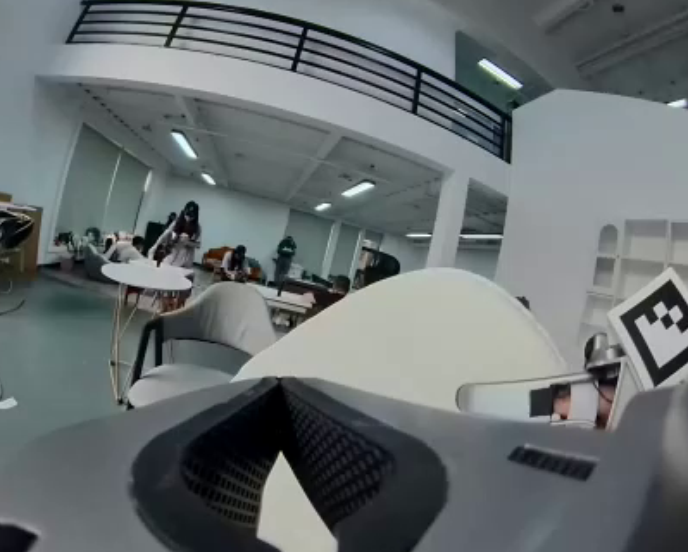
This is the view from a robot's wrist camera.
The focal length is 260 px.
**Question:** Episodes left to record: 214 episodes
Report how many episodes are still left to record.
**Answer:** There are 214 episodes left to record.

**Question:** Depth of the point at (499, 340) from the viewer? Answer in mm. Roughly is fine.
**Answer:** The camera is separated from the point at (499, 340) by 228 mm.

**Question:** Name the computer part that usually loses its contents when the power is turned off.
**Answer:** RAM

**Question:** Please give distance of the spot at pixel (414, 337) from the point at (392, 80). Answer in mm. Roughly is fine.
**Answer:** Measured in 3D, the distance from the spot at pixel (414, 337) to the point at (392, 80) is 3474 mm.

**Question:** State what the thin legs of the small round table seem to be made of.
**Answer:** They seem to be made of thin metal rods.

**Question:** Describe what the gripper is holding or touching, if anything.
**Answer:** I can't see the gripper clearly holding anything.

**Question:** Which is at a greater distance from the camera, the spot at pixel (414, 337) or the point at (131, 276)?
**Answer:** Between the spot at pixel (414, 337) and the point at (131, 276), the greater distance from the camera belongs to the point at (131, 276).

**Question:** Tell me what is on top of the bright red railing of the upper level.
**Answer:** The railing is black, not red.

